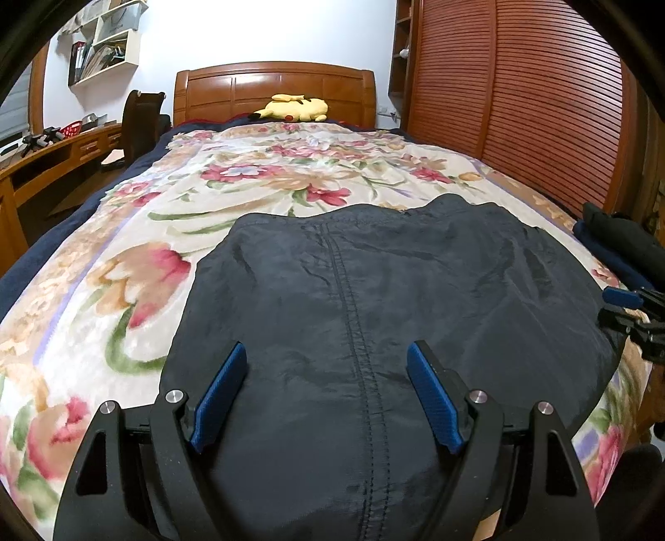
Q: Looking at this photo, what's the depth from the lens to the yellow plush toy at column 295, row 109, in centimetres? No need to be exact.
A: 123 centimetres
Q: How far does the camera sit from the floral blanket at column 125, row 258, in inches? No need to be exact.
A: 9 inches
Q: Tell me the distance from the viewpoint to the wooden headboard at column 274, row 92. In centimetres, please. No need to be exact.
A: 130 centimetres
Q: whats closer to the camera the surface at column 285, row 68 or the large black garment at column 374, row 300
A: the large black garment at column 374, row 300
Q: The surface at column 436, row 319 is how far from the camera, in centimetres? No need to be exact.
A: 14 centimetres
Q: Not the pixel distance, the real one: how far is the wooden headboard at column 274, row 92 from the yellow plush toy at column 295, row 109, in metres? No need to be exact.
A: 0.28 metres
